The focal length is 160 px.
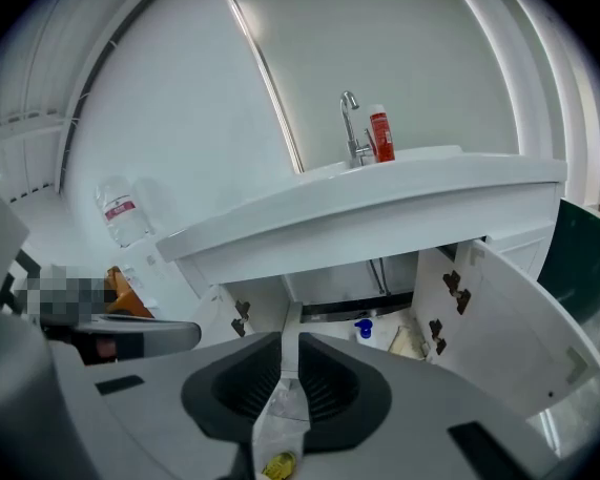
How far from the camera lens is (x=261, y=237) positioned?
0.26 meters

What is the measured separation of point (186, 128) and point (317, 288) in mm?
1117

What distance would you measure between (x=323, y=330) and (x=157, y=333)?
2.140ft

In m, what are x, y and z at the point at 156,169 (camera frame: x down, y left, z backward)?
(-0.436, 0.847, -0.711)

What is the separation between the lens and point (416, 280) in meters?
0.53

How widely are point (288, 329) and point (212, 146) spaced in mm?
937

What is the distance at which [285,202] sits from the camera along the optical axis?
0.20 meters

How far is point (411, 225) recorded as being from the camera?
215 millimetres

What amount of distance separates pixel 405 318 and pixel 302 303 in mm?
497

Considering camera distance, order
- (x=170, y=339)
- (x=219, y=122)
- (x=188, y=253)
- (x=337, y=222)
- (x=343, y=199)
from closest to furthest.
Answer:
(x=170, y=339) < (x=343, y=199) < (x=337, y=222) < (x=188, y=253) < (x=219, y=122)

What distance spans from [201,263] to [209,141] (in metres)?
0.67

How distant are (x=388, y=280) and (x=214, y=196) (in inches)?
39.60

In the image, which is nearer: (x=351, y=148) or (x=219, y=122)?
(x=351, y=148)

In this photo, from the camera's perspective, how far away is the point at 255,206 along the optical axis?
210 millimetres

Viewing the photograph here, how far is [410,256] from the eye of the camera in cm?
70.2

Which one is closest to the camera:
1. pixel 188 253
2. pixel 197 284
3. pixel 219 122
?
pixel 188 253

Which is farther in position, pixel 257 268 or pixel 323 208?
pixel 257 268

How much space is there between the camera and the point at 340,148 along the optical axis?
0.70 metres

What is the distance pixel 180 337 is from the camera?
97 millimetres

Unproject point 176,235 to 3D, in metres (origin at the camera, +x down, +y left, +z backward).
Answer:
(-0.011, 0.226, -0.246)

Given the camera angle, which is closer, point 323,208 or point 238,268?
point 323,208

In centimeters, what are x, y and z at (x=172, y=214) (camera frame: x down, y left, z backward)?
(-16.6, 77.2, -81.1)

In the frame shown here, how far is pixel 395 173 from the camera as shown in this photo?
0.568ft
